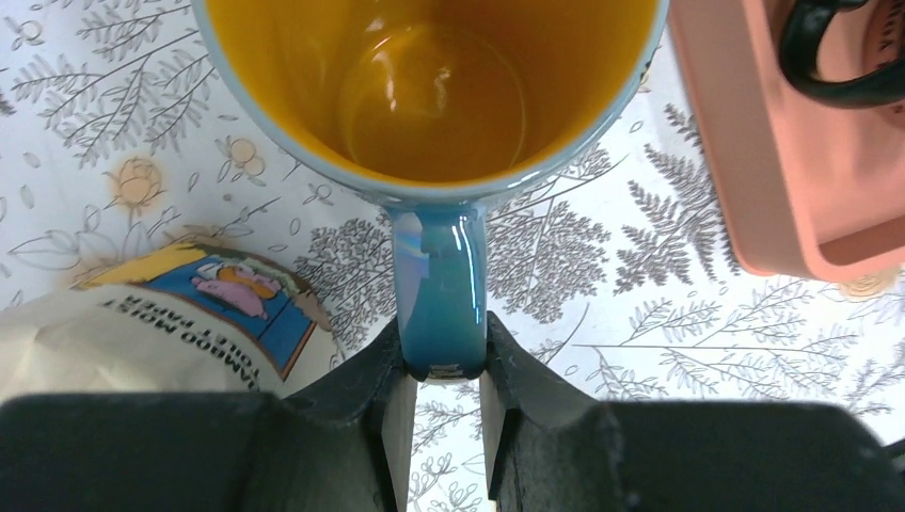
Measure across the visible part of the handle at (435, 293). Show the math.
Physical size ≈ 2.0 cm
Edges: (396, 297), (484, 290)
Apparent size = sqrt((484 - 396)^2 + (297 - 290)^2) = 88 px
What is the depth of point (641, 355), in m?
0.231
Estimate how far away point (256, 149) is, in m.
0.191
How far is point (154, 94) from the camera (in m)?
0.182
